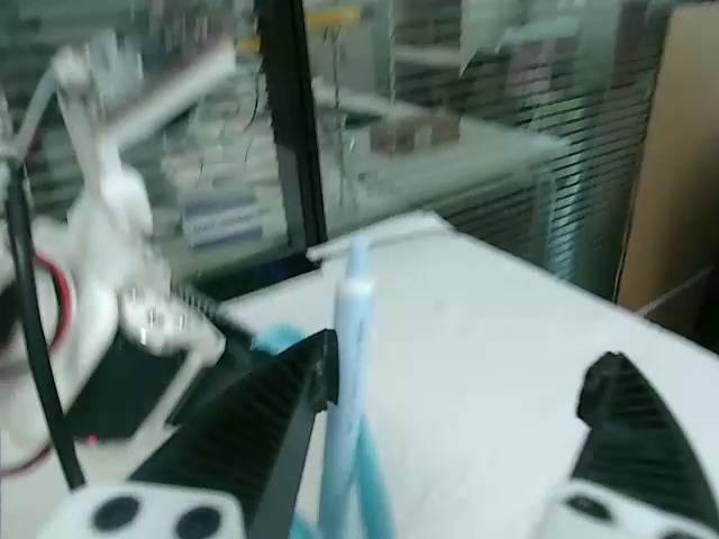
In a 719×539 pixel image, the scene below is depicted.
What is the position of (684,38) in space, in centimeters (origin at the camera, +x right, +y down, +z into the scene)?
(62.2, -42.4, 95.3)

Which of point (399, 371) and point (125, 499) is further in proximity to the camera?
point (399, 371)

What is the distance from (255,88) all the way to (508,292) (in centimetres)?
43.6

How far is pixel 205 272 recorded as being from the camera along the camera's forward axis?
762 millimetres

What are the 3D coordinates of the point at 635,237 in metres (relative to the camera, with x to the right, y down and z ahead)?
(0.627, -0.058, 1.140)

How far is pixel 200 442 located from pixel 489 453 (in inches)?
15.83

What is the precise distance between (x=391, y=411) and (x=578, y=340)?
23.0 centimetres

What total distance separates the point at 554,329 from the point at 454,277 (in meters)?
0.165

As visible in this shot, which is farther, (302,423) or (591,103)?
(591,103)

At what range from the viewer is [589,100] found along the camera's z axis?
0.960 meters

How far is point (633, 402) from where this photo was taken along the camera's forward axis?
10.6 centimetres

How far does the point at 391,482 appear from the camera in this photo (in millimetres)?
422

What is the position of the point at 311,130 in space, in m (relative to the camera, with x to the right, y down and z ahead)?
(-0.061, -0.190, 0.727)

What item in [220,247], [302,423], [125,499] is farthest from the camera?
[220,247]

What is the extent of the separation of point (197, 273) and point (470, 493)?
1.665 feet

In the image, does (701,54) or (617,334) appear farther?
(701,54)

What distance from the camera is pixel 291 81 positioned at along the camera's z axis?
686mm

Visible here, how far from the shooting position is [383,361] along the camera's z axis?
569mm

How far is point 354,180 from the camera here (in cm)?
80.9

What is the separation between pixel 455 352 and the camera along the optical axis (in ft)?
1.872

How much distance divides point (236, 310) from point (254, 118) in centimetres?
26.9

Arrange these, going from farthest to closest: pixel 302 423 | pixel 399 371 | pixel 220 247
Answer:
1. pixel 220 247
2. pixel 399 371
3. pixel 302 423

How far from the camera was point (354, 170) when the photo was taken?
802mm
